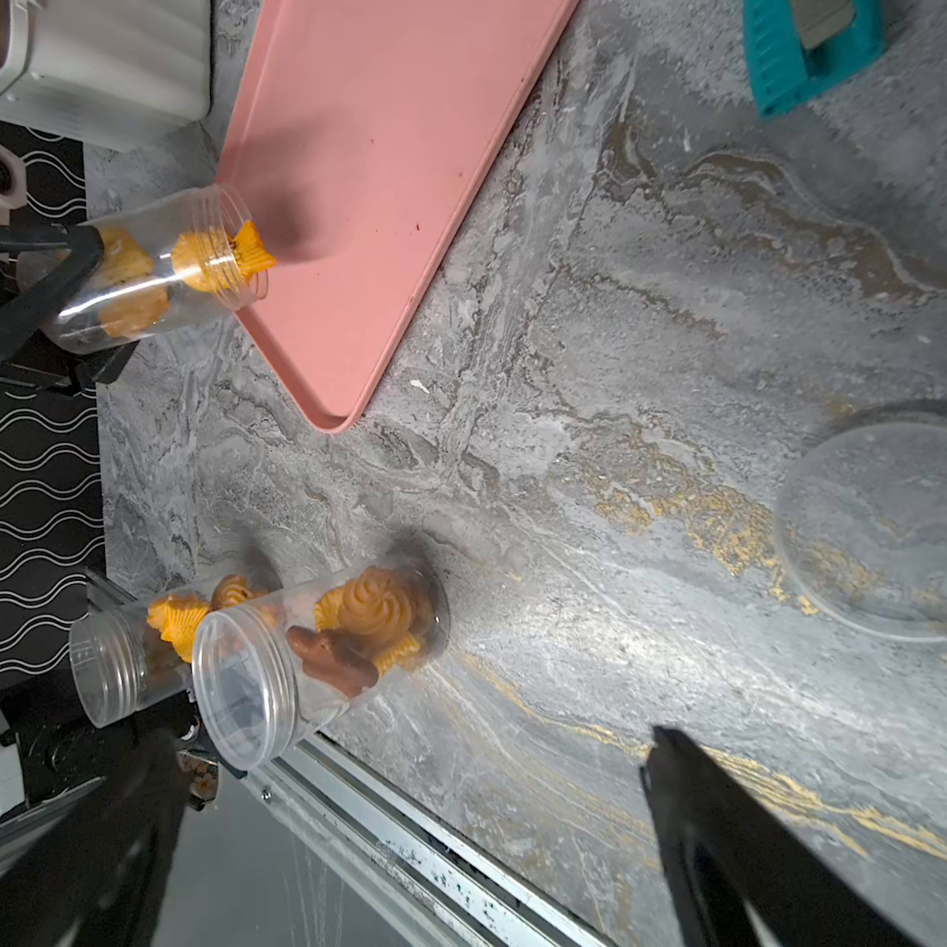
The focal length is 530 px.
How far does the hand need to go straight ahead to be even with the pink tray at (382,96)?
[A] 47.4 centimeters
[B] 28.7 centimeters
[B] 28.7 centimeters

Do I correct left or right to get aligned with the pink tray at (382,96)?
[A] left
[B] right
[A] left

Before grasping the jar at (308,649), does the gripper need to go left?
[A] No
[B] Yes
[B] Yes

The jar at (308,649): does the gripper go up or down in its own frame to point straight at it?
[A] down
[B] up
[A] down

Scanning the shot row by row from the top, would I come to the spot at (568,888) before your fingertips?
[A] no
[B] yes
[A] no

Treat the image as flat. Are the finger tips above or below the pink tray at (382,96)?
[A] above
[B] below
[B] below

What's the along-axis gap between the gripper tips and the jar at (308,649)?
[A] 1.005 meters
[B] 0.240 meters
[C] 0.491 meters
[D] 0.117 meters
[D] 0.117 meters

